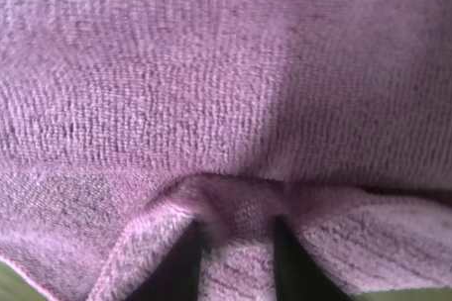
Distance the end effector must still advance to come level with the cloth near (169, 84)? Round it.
2 centimetres
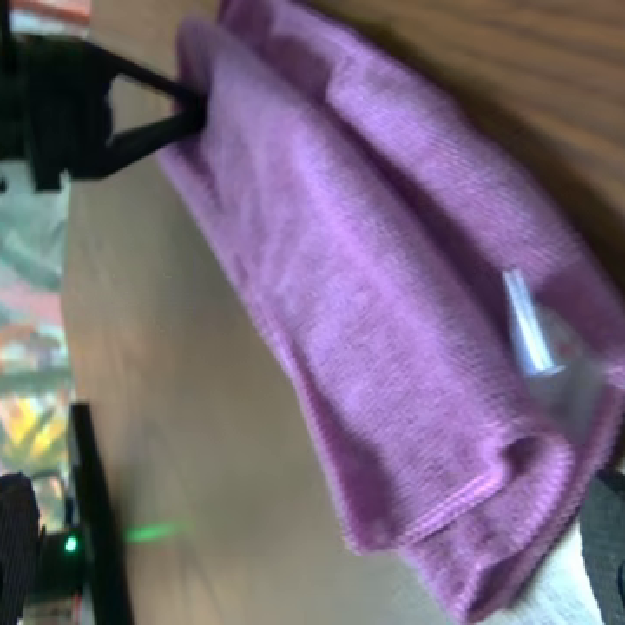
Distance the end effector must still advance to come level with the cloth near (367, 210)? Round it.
10 centimetres
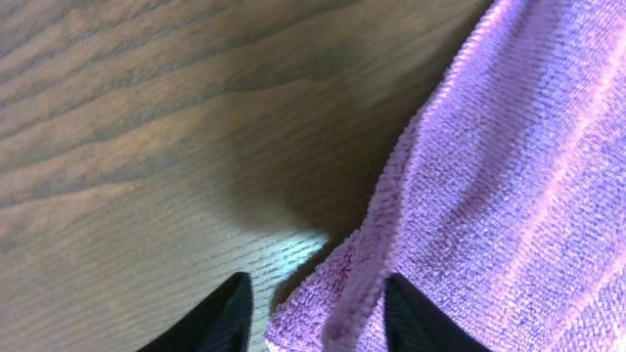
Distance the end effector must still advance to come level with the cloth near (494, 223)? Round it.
2 centimetres
